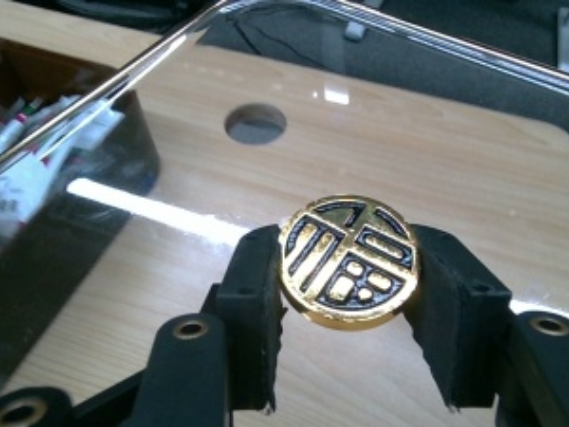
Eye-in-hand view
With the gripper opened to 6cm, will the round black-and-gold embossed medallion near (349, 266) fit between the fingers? Yes.
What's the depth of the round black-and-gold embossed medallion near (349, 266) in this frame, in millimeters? About 90mm.
